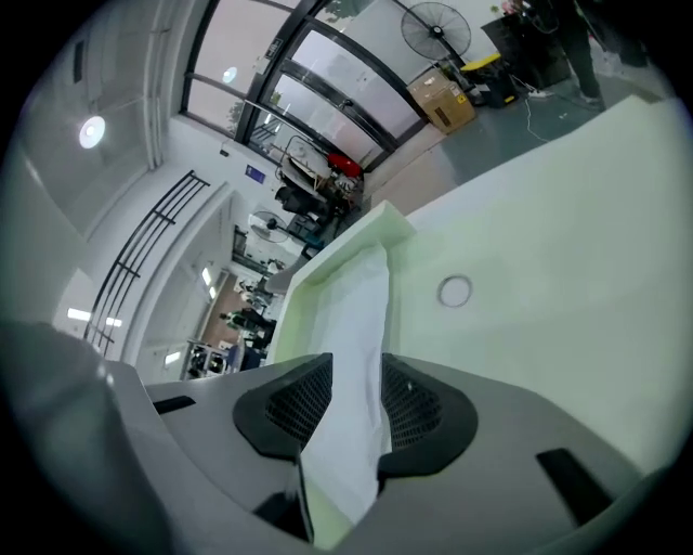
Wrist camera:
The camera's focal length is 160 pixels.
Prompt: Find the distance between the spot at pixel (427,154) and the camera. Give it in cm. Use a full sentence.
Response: The camera is separated from the spot at pixel (427,154) by 161.1 cm.

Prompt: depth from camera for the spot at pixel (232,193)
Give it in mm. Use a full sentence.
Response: The camera sees the spot at pixel (232,193) at a depth of 3092 mm.

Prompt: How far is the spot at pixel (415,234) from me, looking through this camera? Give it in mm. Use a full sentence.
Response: In this image, the depth of the spot at pixel (415,234) is roughly 181 mm.

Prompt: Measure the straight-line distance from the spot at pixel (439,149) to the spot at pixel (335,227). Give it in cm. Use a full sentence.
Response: The actual distance between the spot at pixel (439,149) and the spot at pixel (335,227) is close to 191.9 cm.

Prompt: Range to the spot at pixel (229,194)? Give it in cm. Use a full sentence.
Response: The spot at pixel (229,194) has a depth from the camera of 298.4 cm.

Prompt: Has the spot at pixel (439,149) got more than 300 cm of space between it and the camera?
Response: no

